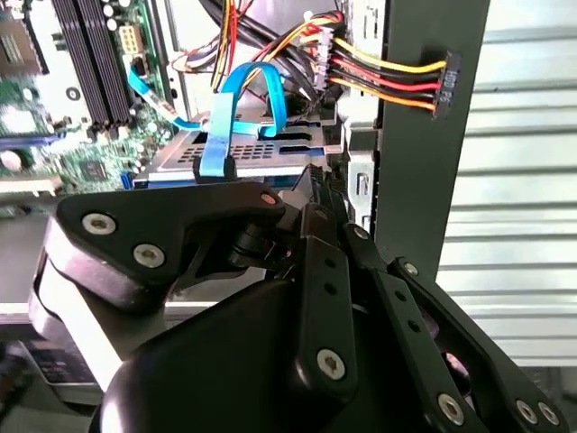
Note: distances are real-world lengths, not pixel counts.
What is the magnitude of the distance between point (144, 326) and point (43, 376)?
60.1 centimetres

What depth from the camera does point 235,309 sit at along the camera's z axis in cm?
7.5

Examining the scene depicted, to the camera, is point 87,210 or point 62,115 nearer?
point 87,210

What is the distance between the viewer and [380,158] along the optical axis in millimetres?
165

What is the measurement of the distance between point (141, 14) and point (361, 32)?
0.215 m

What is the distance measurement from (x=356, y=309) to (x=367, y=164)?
0.092 metres

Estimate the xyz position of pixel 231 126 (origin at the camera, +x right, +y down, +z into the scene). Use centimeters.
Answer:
(-2.0, -3.2, 13.1)

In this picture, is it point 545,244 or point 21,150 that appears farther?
point 545,244

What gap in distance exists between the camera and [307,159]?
212 millimetres

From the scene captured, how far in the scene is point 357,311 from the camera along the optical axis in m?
0.095

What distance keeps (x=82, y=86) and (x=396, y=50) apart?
273 millimetres

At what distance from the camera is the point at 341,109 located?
257 mm

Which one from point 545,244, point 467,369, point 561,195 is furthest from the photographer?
point 545,244

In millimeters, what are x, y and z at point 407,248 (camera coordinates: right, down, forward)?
(64, 18, 190)

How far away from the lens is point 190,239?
9.4cm

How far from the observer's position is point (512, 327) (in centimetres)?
45.9

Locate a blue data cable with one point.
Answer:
(244, 98)

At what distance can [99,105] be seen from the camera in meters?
0.309
